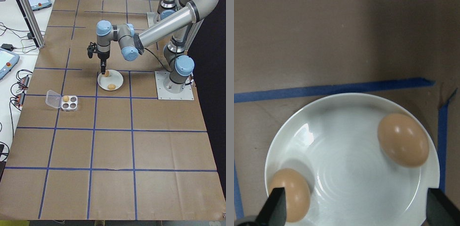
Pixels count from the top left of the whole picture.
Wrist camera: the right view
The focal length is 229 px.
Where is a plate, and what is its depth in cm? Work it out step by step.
Location: (355, 173)
Edges: (264, 165), (438, 165)
Apparent size = 438 − 264 = 174 px
Physical size ≈ 17.9 cm
Depth = focal length × physical size ÷ apparent size = 229 × 17.9 ÷ 174 = 23.6 cm
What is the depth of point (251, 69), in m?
0.24
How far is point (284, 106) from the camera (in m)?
0.24
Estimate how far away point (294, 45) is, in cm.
23.0
